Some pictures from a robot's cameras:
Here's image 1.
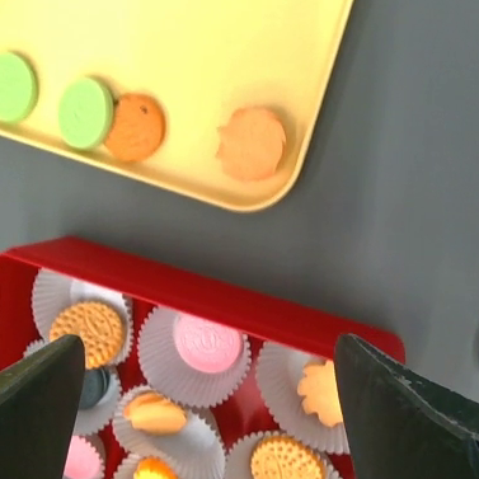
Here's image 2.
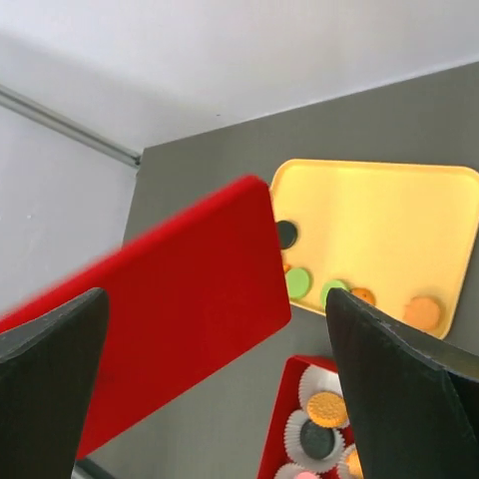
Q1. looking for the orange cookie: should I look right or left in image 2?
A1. right

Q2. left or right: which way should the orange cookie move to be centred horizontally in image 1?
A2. right

